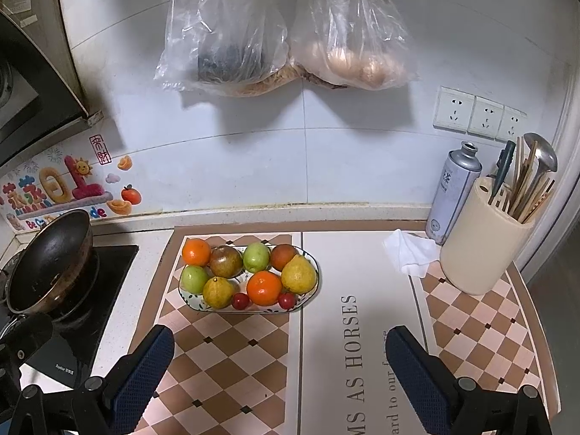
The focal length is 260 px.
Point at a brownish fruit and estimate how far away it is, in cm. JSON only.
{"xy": [284, 253], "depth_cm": 49.2}
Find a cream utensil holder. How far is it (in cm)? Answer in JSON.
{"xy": [484, 241], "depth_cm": 36.1}
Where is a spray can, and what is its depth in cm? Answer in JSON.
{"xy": [463, 167], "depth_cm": 39.6}
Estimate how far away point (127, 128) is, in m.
0.447
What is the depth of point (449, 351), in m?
0.375
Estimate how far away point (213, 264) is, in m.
0.491
